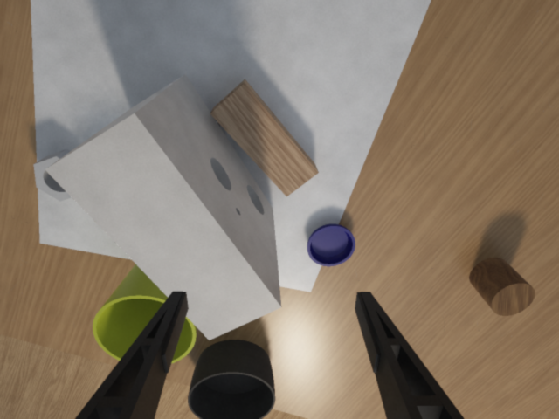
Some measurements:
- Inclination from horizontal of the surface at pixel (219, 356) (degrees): 86 deg
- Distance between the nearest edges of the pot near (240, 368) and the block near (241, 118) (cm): 21.7 cm
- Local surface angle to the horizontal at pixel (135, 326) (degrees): 82 deg
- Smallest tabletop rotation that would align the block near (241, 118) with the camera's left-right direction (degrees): 51 deg
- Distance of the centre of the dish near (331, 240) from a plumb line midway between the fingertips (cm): 13.2 cm
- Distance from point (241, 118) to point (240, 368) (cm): 28.6 cm
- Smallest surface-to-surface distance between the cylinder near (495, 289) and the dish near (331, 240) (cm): 15.5 cm
